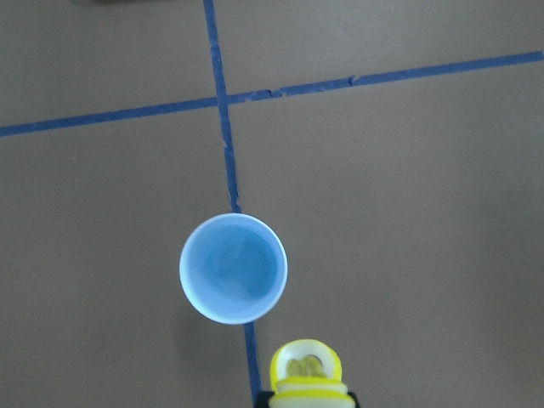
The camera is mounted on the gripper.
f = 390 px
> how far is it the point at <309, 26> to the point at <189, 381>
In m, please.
approximately 0.357 meters
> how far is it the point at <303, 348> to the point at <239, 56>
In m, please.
approximately 0.314 meters
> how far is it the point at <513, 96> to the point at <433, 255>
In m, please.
approximately 0.177 meters
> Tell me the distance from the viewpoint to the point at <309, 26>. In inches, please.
approximately 15.7 inches
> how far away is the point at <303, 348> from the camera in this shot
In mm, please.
approximately 163 millimeters
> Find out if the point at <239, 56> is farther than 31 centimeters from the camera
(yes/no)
yes
